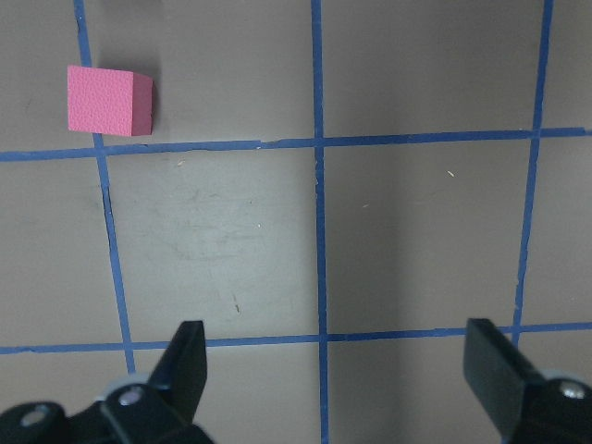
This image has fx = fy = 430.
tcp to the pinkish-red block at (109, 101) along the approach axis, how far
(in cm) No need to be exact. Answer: Roughly 27cm
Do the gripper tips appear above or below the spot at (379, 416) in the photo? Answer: Above
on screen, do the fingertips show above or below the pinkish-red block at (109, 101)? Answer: Below
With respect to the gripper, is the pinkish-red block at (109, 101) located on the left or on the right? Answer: Left
